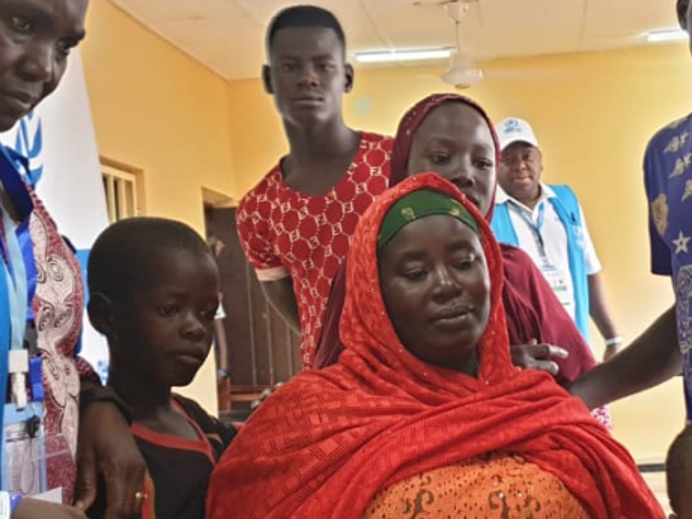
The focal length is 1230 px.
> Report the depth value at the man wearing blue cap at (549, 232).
13.4 ft
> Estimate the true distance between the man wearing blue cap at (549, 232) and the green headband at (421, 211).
7.8 ft
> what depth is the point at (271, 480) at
5.3 ft
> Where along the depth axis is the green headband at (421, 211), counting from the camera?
5.7 ft
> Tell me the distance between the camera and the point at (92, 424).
5.2 ft
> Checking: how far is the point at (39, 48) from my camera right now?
4.7 ft
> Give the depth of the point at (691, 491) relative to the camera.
4.9 ft
